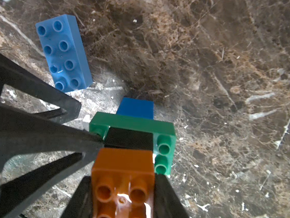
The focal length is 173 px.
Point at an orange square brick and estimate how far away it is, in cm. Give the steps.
Position in the image: (123, 173)
Opposite edges: (91, 189), (153, 193)
Apparent size = √((153 − 91)² + (193 − 189)²) = 62 px
True size ≈ 3.1 cm
Distance from the camera = focal length × true size / apparent size = 173 × 3.1 / 62 = 8.7 cm
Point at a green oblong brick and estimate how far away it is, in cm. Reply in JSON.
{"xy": [165, 145], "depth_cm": 12.3}
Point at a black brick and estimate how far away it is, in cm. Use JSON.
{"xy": [129, 138], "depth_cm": 11.4}
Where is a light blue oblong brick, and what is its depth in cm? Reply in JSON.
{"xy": [63, 52], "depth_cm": 16.0}
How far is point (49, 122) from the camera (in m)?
0.09
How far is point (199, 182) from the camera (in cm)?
19.3
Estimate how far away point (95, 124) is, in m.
0.13
